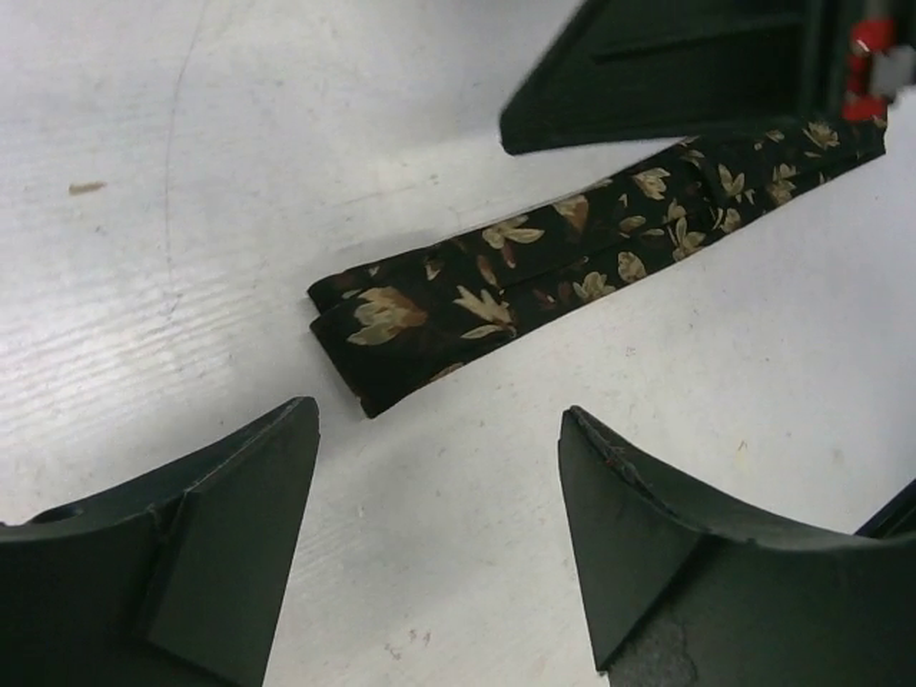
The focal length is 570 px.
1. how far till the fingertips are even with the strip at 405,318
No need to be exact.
7 cm ahead.
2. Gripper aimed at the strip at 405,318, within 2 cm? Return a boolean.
False
